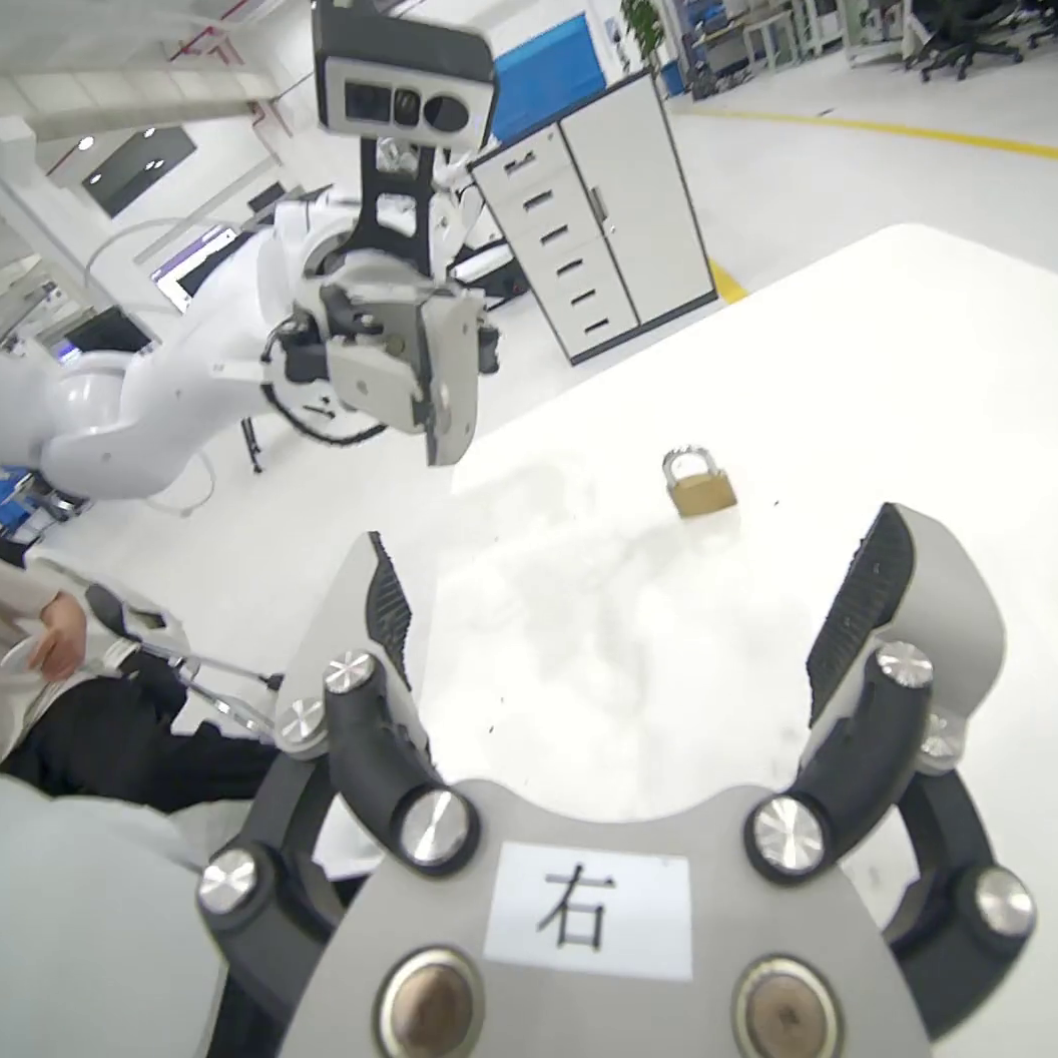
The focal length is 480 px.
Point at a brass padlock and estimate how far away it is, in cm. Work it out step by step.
Position in the image: (701, 483)
Endpoints: (666, 490), (724, 470)
Apparent span = sqrt((724 - 666)**2 + (490 - 470)**2) = 61 px
Actual span ~ 4.3 cm
Depth = focal length * actual span / apparent span = 480 * 4.3 / 61 = 33.8 cm
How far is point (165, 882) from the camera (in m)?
0.317
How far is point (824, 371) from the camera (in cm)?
40.0
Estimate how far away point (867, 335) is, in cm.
40.5
